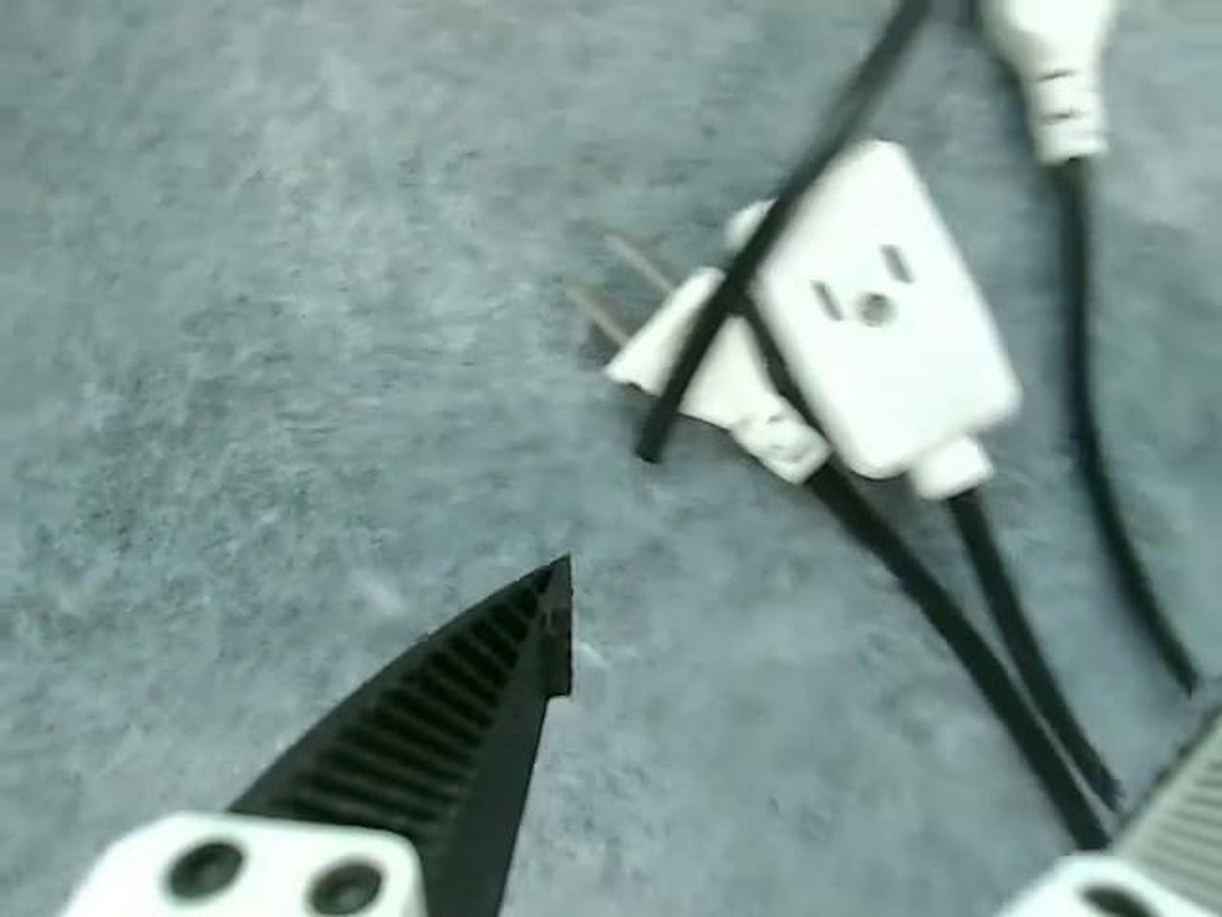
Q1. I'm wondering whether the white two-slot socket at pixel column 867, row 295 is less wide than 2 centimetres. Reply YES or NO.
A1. NO

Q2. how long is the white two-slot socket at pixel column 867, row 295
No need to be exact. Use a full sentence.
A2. At its longest, the white two-slot socket at pixel column 867, row 295 measures roughly 5 centimetres.

